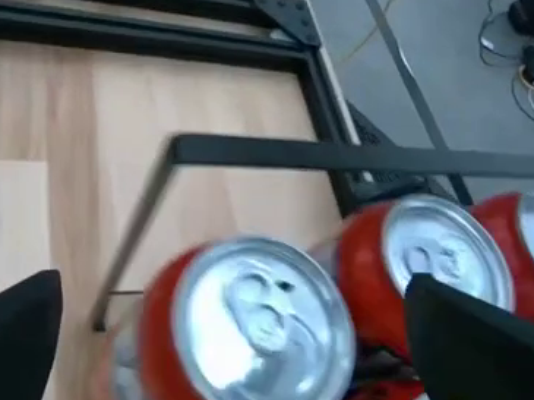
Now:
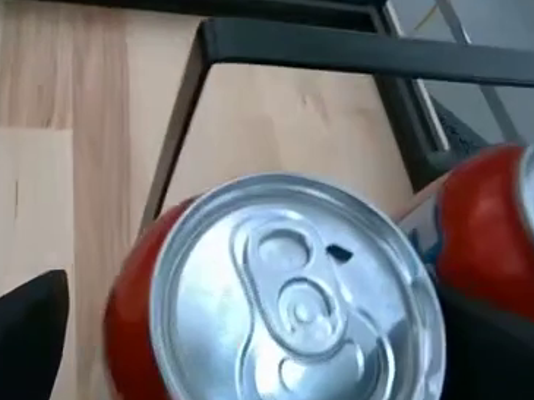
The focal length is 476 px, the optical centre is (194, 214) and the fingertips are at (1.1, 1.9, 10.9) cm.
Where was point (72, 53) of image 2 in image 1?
[45, 90]
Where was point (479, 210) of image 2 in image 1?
[359, 255]
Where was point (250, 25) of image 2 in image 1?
[206, 140]
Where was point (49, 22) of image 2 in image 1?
[23, 62]
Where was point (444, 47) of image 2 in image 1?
[347, 149]
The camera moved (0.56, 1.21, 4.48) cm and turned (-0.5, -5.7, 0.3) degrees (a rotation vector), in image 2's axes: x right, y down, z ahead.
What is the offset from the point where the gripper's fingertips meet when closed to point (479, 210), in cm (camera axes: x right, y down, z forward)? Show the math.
In image 1: (359, 255)
Lens distortion: small
Corrected for the turn = (359, 255) rotated by (0.5, 5.7, -0.3) degrees = (414, 251)
Shift in x = 414 − 479 = -65 px
Pixels from centre = 414 − 194 = 220 px
Depth = (focal length × move right − pixels from centre × move ahead) ÷ shift = (476 × 0.56 − 220 × 4.48) ÷ (-65) = (266.56 − 985.6) ÷ (-65) = -719.04 ÷ (-65) = 11.1 cm
Right of the camera = (x − centre x) × depth ÷ focal length = (479 − 194) × 11.1 ÷ 476 = 6.6 cm
Down from the camera = (y − centre y) × depth ÷ focal length = (210 − 214) × 11.1 ÷ 476 = -0.1 cm
From the fingertips = (right, down, depth) − fingertips = (6.6, -0.1, 11.1) − (1.1, 1.9, 10.9) = (5.5, -2.0, 0.2) cm
Between the fingers? no
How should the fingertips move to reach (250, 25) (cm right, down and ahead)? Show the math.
In image 1: (206, 140)
Lens distortion: small
Corrected for the turn = (206, 140) rotated by (0.5, 5.7, -0.3) degrees = (253, 135)
Shift in y = 135 − 25 = 110 px
Pixels from centre = 135 − 214 = -79 px
Depth = (focal length × move down − pixels from centre × move ahead) ÷ shift = (476 × 1.21 − (-79) × 4.48) ÷ 110 = (575.96 − (-353.92)) ÷ 110 = 929.88 ÷ 110 = 8.5 cm
Right of the camera = (x − centre x) × depth ÷ focal length = (250 − 194) × 8.5 ÷ 476 = 1.0 cm
Down from the camera = (y − centre y) × depth ÷ focal length = (25 − 214) × 8.5 ÷ 476 = -3.4 cm
From the fingertips = (right, down, depth) − fingertips = (1.0, -3.4, 8.5) − (1.1, 1.9, 10.9) = (-0.1, -5.3, -2.4) cm
Between the fingers? no
